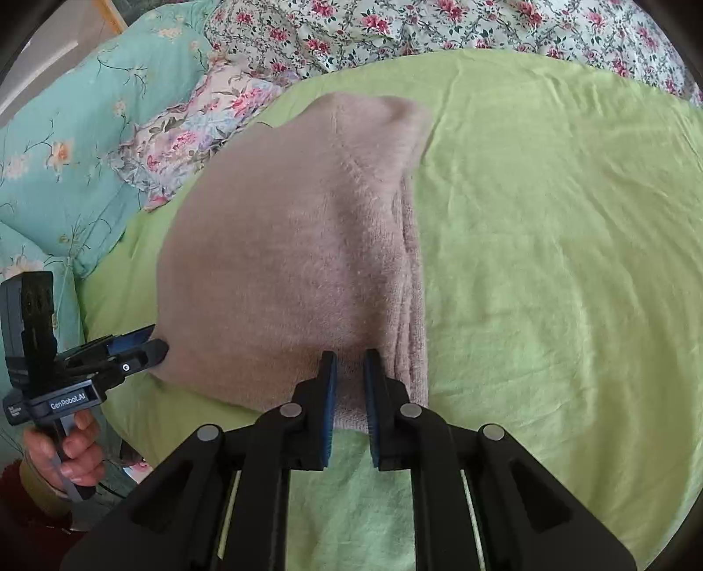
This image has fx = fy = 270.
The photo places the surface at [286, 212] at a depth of 14.3 centimeters.
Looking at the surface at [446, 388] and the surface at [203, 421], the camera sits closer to the surface at [446, 388].
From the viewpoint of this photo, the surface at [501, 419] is 9.3 centimeters away.
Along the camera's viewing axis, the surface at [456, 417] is 10.2 centimeters out.
